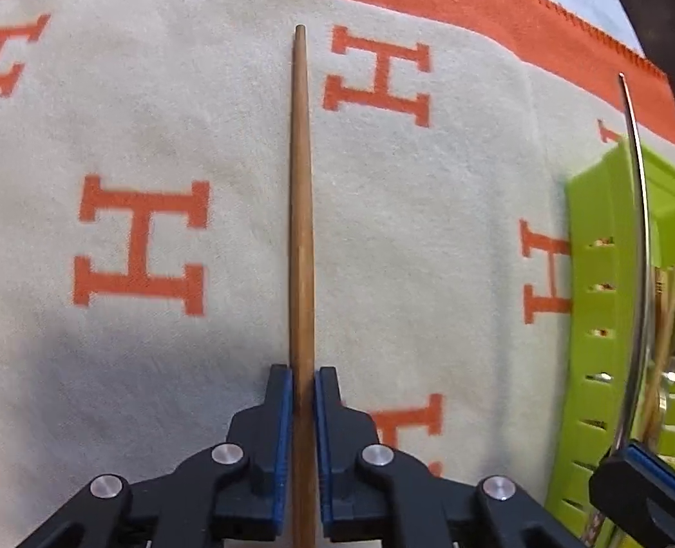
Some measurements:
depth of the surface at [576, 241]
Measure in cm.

16.8 centimeters.

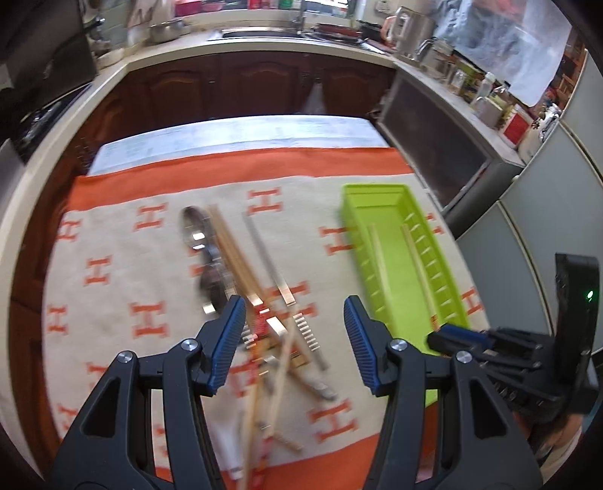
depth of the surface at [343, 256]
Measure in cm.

29.6 centimeters.

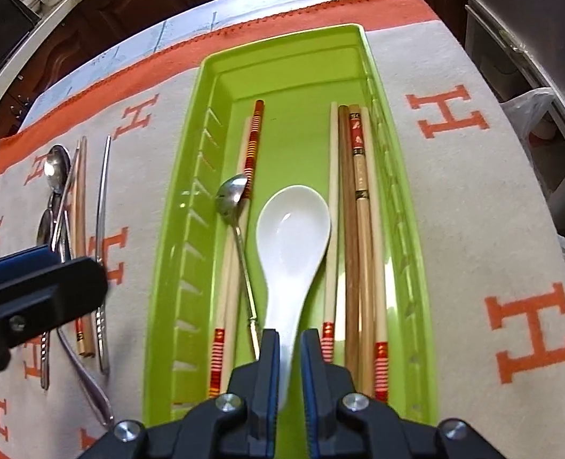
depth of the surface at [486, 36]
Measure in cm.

64.7 centimeters.

